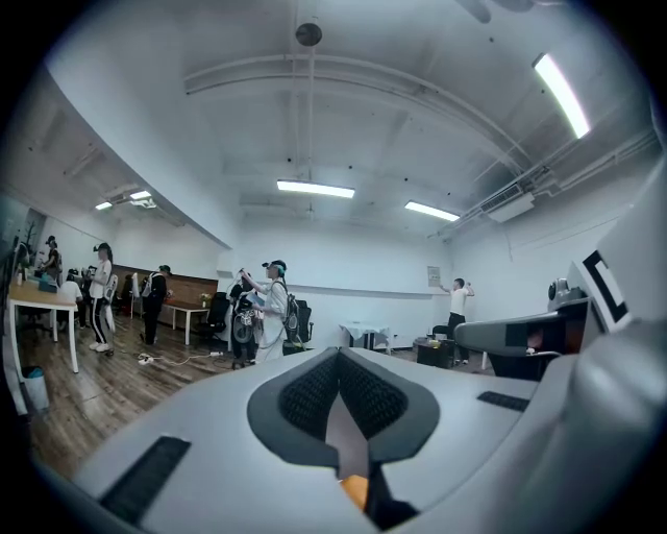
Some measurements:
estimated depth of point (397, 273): 379.8 cm
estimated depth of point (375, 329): 267.8 cm
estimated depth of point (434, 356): 237.4 cm
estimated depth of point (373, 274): 371.7 cm
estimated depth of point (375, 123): 174.5 cm
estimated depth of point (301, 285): 346.6 cm
